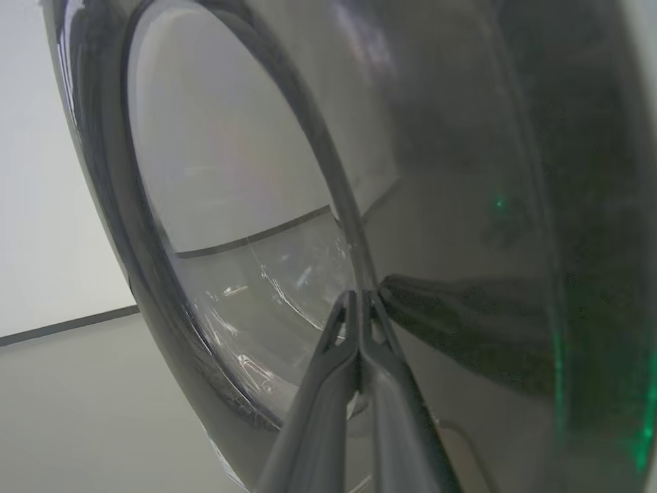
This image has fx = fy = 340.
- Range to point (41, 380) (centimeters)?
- About 110.4 centimeters from the camera.
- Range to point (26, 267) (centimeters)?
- About 129.2 centimeters from the camera.
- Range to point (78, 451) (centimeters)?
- About 76.9 centimeters from the camera.
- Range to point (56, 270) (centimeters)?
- About 133.9 centimeters from the camera.
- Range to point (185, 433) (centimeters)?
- About 74.3 centimeters from the camera.
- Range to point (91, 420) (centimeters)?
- About 87.2 centimeters from the camera.
